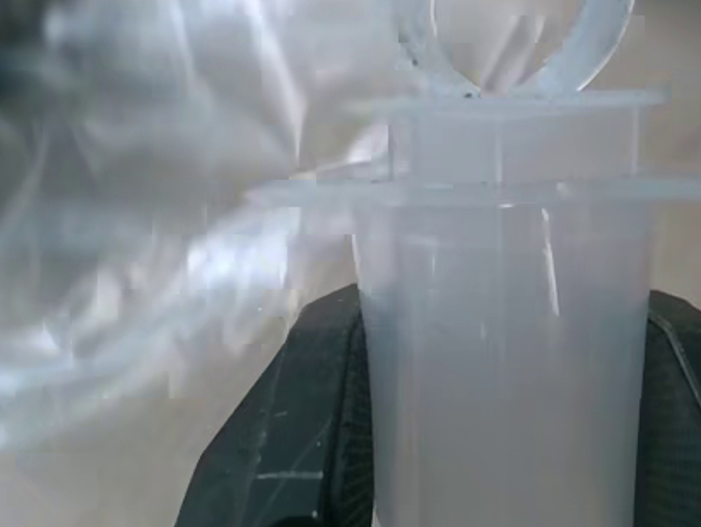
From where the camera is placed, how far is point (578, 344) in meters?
0.072

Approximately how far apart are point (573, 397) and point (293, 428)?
0.102 ft

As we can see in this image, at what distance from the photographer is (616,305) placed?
0.237ft

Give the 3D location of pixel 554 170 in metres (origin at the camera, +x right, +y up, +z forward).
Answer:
(0.022, 0.010, 0.070)

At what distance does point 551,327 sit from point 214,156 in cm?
17.5

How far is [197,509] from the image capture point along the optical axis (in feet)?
0.208

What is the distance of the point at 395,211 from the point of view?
0.076 m

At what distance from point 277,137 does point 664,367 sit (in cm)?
17.9

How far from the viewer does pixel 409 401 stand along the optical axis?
8.0 cm

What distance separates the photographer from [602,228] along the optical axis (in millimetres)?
70

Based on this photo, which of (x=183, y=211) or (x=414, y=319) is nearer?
(x=414, y=319)

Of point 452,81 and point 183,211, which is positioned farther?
point 183,211

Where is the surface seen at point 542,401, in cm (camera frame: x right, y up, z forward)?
(2.1, -1.5, 7.4)

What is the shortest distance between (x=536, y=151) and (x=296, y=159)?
0.562ft

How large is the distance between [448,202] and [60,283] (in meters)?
0.171

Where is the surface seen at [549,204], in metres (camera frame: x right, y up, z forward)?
(0.021, 0.006, 0.070)

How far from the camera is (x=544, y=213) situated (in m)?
0.070

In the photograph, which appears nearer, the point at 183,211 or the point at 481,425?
the point at 481,425

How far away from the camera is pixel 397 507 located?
0.277 feet

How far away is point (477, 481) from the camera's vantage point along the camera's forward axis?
7.8 centimetres
